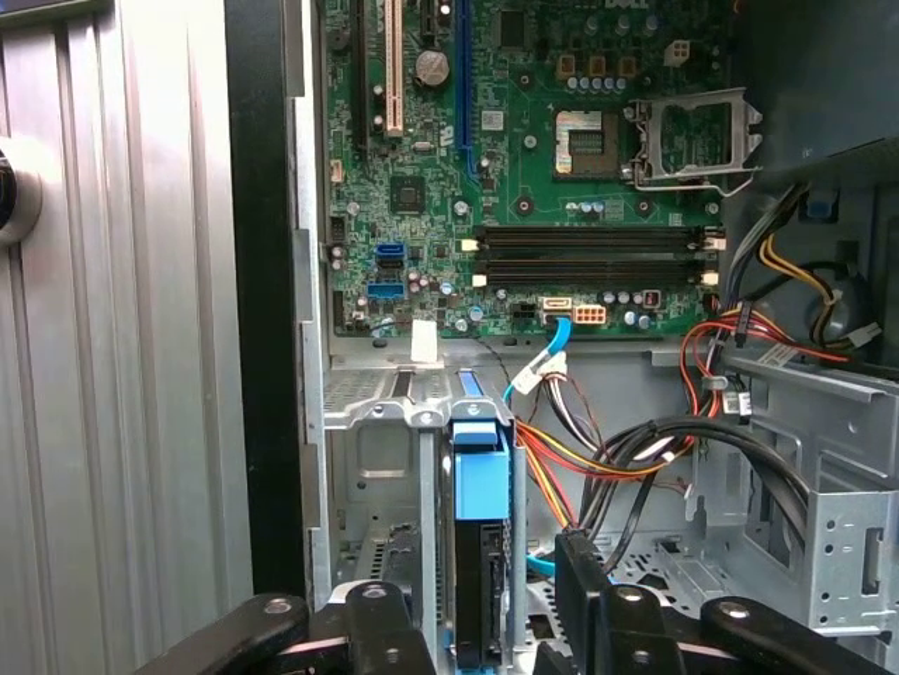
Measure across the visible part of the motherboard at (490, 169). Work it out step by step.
Physical size ≈ 23.6 cm
Edge pixels: (329, 169), (732, 169)
Size in pixels = 732 - 329 = 403 px
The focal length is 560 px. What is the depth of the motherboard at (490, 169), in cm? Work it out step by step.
Depth = focal length · physical size / size in pixels = 560 · 23.6 / 403 = 32.8 cm
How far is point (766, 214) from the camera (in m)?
0.34
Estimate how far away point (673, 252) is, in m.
0.34
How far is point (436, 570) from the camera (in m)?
0.23
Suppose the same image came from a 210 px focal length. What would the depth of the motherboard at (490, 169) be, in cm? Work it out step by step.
Depth = focal length · physical size / size in pixels = 210 · 23.6 / 403 = 12.3 cm
